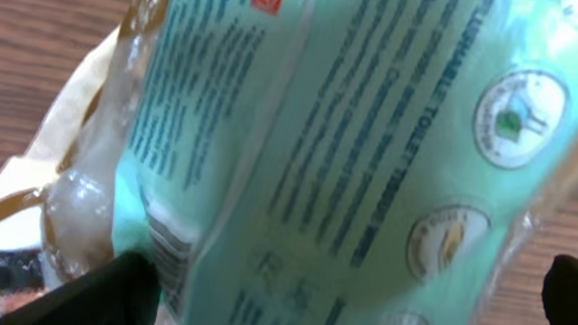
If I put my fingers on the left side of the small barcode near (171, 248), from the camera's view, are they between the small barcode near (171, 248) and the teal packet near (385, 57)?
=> no
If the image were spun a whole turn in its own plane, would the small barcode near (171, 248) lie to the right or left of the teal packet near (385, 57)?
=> left
